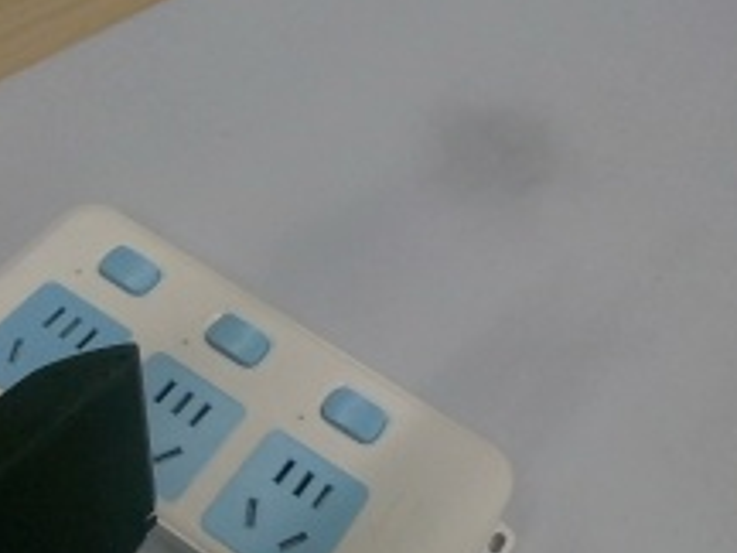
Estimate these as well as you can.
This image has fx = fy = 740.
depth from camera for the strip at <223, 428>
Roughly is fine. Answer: Close to 8 inches.
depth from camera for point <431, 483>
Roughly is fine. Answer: Close to 8 inches.
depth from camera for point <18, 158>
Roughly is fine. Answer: Close to 12 inches.
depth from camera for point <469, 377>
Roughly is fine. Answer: Close to 10 inches.
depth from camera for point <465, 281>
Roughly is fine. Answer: Close to 11 inches.
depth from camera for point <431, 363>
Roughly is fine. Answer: Close to 10 inches.
